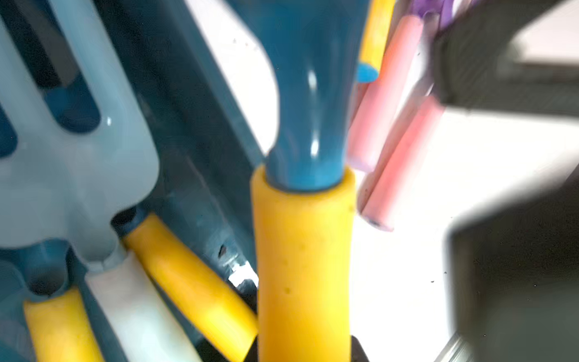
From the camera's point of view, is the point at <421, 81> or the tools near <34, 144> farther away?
the point at <421, 81>
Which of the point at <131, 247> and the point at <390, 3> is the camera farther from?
the point at <390, 3>
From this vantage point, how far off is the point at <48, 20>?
0.117 meters
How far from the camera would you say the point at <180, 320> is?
0.150 meters
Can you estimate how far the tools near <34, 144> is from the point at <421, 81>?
0.228 meters
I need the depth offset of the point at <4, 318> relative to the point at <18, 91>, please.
0.029 meters
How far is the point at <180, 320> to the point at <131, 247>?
0.055 meters
